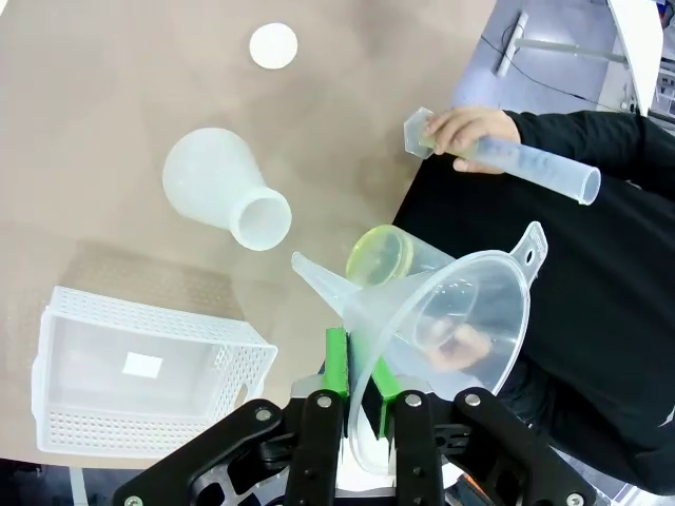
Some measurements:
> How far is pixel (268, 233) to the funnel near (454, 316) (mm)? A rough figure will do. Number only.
163
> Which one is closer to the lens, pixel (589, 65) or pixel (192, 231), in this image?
pixel (192, 231)
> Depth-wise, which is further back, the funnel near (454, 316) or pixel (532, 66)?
pixel (532, 66)
